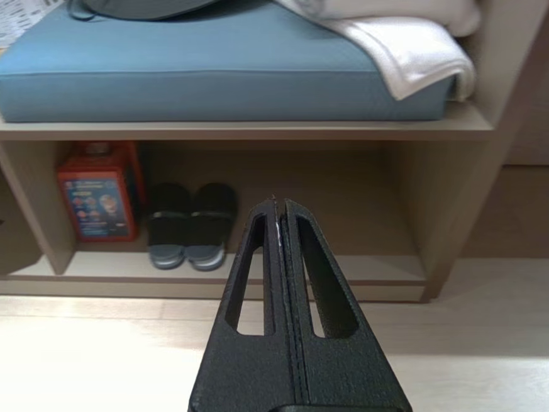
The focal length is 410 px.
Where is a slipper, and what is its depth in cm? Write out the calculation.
Location: (168, 221)
Edge pixels: (147, 225), (189, 227)
Size in pixels = √((189 − 147)² + (227 − 225)²) = 42 px
True size ≈ 9.6 cm
Distance = focal length × true size / size in pixels = 410 × 9.6 / 42 = 93.7 cm
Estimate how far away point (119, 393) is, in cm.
76.6
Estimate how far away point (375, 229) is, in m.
0.964
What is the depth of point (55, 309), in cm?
90.3
